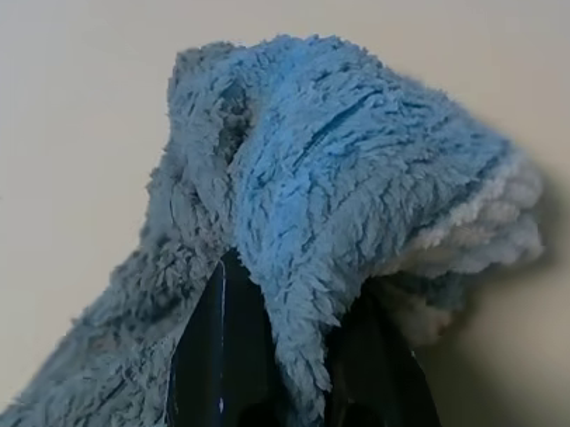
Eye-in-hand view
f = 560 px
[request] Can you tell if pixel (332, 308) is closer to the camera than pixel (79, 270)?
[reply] Yes.
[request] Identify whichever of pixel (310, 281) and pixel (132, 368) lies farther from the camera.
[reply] Pixel (132, 368).
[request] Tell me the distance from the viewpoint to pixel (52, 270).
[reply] Approx. 18.6 centimeters.
